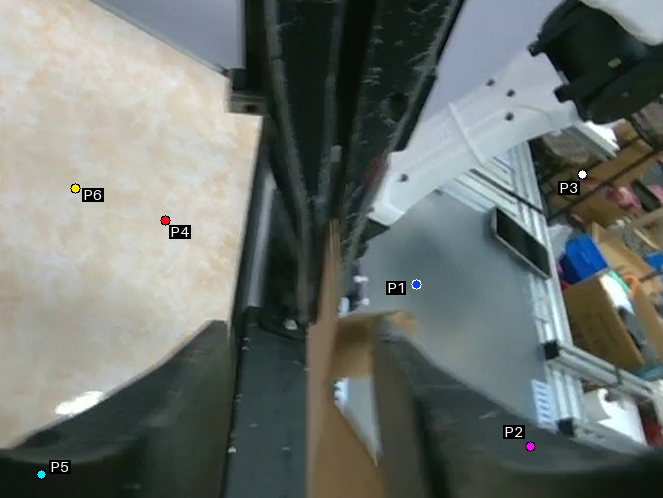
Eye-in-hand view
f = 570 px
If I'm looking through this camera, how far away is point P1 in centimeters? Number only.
77.8
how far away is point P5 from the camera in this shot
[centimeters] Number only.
4.2
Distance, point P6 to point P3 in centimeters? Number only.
291.3
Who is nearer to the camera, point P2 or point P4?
point P2
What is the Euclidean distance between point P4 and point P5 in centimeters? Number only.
55.9
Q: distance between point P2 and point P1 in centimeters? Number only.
71.4
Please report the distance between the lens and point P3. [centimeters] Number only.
298.7
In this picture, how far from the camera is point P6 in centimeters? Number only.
53.1
